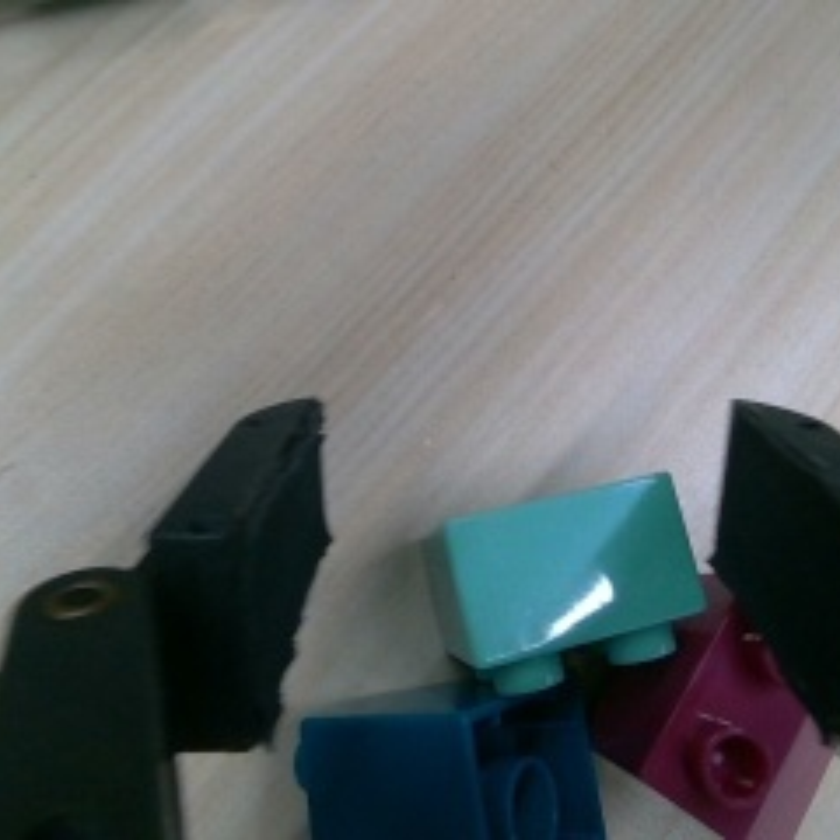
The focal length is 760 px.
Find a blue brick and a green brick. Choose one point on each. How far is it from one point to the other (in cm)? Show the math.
Blue brick: at (446, 771), depth ≈ 9.4 cm
Green brick: at (565, 568), depth ≈ 9.7 cm
Gap across the image ≈ 2.9 cm
Depth gap = 9.7 − 9.4 = 0.3 cm
Distance = √(gap across the image² + depth gap²) = √(2.9² + 0.3²) = 2.9 cm
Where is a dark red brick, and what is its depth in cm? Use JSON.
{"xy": [715, 743], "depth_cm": 9.6}
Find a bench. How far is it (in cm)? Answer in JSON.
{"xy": [593, 211], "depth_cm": 14.5}
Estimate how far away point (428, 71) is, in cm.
14.8
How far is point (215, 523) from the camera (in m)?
0.07
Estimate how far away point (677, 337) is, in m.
0.14
